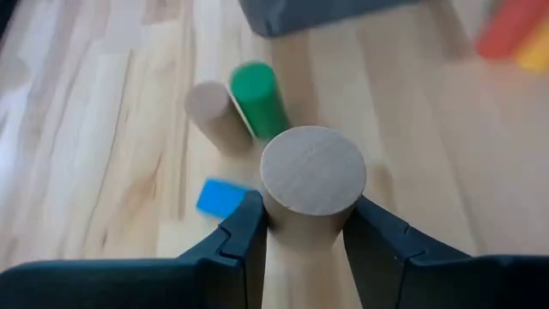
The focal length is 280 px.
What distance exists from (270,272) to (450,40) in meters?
0.23

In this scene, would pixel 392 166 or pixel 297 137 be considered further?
pixel 392 166

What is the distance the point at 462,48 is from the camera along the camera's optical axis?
0.742 feet

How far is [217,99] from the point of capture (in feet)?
0.58

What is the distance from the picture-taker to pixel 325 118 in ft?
0.73

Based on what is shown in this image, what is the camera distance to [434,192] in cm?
18.8

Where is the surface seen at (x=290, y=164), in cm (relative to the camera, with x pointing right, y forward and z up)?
(0.4, 8.2, -0.2)

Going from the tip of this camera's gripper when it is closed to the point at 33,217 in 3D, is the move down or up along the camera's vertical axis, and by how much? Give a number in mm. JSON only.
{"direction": "down", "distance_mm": 32}

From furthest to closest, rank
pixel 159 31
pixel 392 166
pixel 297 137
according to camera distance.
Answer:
pixel 159 31, pixel 392 166, pixel 297 137

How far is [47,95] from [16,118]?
0.04 m

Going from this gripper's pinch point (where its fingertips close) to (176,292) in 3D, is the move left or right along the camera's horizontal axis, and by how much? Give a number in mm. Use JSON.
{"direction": "left", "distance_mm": 23}

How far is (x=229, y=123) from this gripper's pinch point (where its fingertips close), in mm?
98

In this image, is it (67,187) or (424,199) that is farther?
(67,187)

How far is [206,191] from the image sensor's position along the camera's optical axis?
201 millimetres

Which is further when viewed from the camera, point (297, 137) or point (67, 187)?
point (67, 187)

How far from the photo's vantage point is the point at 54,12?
33.1 centimetres

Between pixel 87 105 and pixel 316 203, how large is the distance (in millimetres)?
282

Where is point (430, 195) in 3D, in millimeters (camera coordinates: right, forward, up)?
(104, 188, -26)

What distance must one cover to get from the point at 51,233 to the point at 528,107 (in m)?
0.38

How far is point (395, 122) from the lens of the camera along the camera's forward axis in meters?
0.21

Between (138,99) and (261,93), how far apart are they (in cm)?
15.2

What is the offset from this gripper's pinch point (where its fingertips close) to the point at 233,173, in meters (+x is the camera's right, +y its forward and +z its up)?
(-0.044, 0.108, 0.006)

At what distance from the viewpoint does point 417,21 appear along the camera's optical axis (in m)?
0.24

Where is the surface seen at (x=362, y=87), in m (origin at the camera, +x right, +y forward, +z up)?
(0.070, 0.227, 0.057)

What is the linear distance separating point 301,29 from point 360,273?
0.764 feet

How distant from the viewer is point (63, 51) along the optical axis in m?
0.30

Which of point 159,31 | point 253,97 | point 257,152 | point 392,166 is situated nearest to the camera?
point 253,97
